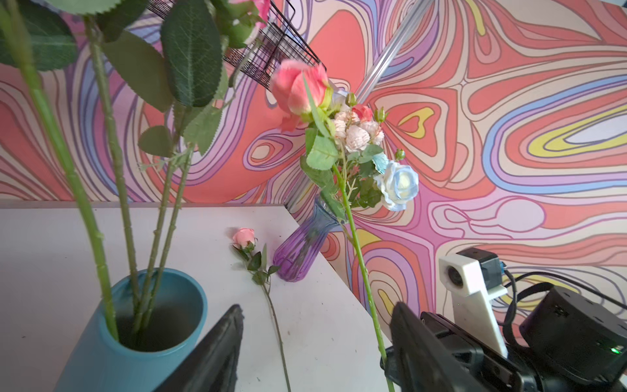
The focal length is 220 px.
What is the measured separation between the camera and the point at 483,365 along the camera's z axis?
0.663ft

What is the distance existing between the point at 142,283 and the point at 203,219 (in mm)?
432

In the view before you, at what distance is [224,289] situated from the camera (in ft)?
1.52

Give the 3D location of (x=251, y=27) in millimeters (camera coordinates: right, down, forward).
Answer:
(-55, -132, 187)

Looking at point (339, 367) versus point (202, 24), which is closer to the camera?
point (202, 24)

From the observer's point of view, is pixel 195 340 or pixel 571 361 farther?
pixel 571 361

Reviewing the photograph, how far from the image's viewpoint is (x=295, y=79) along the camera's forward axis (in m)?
0.22

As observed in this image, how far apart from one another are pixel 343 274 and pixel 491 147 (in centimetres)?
59.9

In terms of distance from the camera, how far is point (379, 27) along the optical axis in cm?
69.4

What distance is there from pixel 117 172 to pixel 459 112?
0.78 metres

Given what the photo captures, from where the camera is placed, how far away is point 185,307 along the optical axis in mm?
199

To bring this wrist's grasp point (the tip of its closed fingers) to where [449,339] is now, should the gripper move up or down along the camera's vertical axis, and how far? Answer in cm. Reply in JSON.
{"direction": "down", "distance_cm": 8.2}

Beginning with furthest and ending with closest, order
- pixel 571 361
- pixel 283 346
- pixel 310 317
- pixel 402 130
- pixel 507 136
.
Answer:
pixel 402 130, pixel 507 136, pixel 310 317, pixel 283 346, pixel 571 361

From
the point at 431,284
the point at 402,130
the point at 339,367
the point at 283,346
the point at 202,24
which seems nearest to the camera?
the point at 202,24

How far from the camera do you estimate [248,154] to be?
665 mm

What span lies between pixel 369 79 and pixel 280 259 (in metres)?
0.65

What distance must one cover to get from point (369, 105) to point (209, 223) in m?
0.65

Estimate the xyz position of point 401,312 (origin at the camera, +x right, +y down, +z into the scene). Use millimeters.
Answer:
(33, 43, 84)

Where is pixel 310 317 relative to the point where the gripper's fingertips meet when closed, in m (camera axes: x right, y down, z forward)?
(-0.012, 0.239, 0.451)

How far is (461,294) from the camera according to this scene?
215 mm

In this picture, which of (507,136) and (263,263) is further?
(507,136)

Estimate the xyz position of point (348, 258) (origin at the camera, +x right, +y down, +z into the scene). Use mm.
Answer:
(122, 230, 819)

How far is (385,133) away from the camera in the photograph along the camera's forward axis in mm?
767

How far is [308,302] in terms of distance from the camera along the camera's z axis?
0.58 metres

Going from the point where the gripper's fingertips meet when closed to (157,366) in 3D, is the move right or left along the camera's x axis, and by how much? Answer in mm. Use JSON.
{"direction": "left", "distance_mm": 109}

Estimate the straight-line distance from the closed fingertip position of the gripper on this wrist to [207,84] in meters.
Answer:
0.16

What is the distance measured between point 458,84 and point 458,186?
286 millimetres
